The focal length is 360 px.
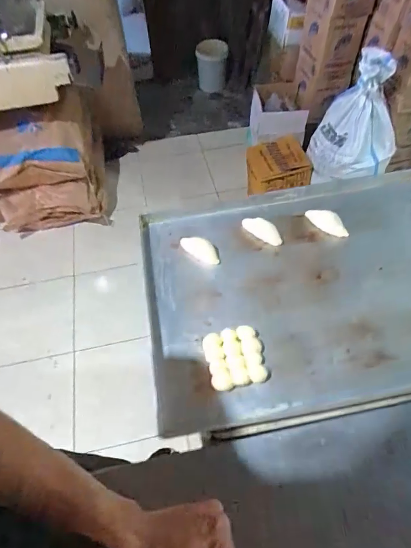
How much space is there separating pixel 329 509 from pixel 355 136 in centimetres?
154.0

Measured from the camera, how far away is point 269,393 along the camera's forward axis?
1.794 ft

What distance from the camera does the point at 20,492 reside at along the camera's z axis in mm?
339

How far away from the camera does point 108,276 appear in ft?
5.952

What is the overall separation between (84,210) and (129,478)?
5.400 feet

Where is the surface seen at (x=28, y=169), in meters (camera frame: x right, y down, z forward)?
(-0.850, -0.501, 1.732)

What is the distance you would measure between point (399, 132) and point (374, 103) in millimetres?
264

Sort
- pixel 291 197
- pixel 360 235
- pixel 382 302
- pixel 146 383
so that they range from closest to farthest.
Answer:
pixel 382 302, pixel 360 235, pixel 291 197, pixel 146 383

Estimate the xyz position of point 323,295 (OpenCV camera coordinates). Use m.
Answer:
(0.214, 0.039, 0.654)

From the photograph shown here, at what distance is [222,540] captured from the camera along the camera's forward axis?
1.158ft

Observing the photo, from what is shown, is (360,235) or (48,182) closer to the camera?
(360,235)

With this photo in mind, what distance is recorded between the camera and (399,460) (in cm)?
47.2

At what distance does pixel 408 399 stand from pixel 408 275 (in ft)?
0.768

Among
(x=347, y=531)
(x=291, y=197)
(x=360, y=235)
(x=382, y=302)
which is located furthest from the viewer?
(x=291, y=197)

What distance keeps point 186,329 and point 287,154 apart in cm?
137.2

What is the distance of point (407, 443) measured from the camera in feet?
1.593

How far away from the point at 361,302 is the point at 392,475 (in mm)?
273

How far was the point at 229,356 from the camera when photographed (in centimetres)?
57.4

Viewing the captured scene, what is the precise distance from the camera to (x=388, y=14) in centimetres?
154.0

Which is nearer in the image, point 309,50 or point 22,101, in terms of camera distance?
point 22,101

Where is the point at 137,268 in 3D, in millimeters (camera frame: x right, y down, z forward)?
(-337, -26, 1791)

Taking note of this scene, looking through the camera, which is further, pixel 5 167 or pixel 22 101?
pixel 5 167

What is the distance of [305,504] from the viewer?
0.452m
